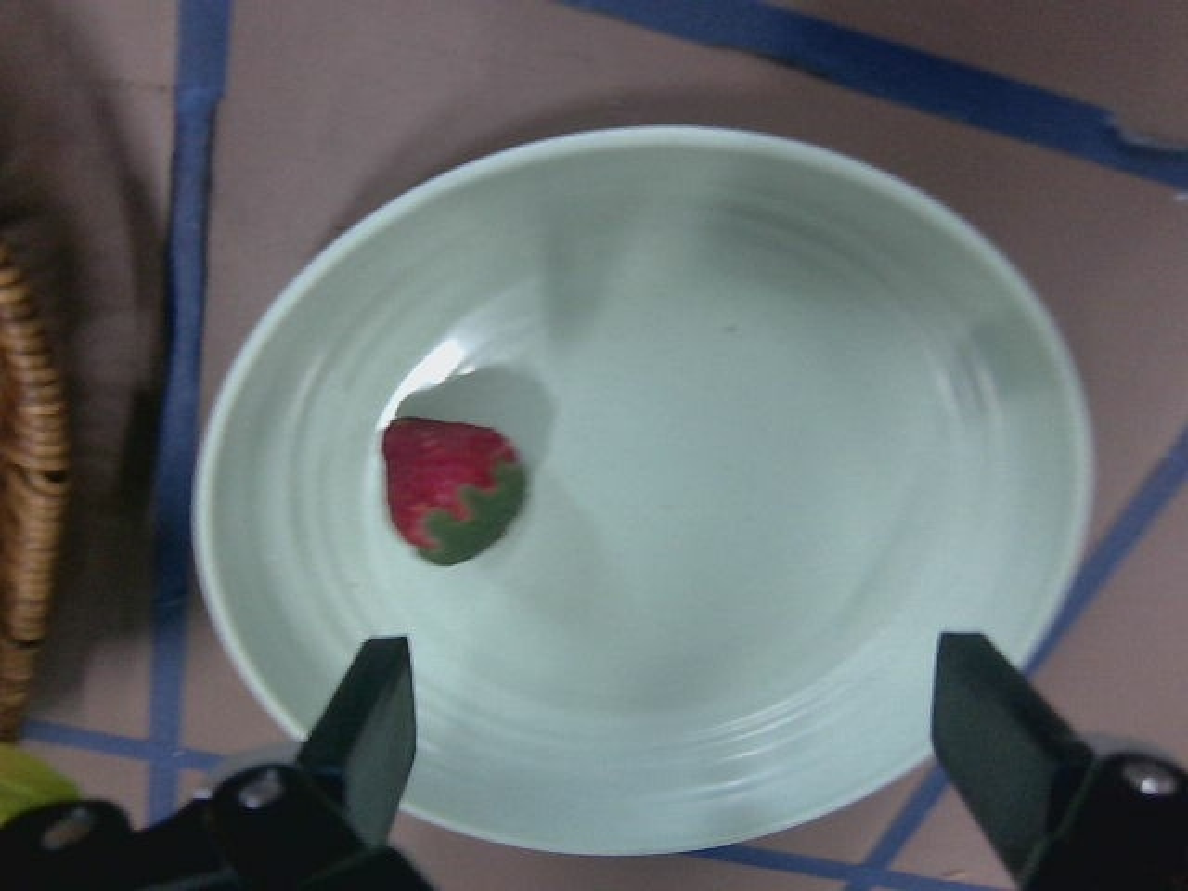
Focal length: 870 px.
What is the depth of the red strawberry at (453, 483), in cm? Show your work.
True size ~ 3.0 cm
Edges: (453, 422), (453, 563)
Apparent size = 563 - 422 = 141 px
Depth = focal length * true size / apparent size = 870 * 3.0 / 141 = 18.5 cm
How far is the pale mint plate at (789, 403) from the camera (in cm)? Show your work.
True size ~ 18.7 cm
Edges: (197, 490), (1090, 490)
Apparent size = 1090 - 197 = 893 px
Depth = focal length * true size / apparent size = 870 * 18.7 / 893 = 18.2 cm
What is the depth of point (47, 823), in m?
0.09
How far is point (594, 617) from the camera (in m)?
0.23
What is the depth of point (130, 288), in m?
0.19
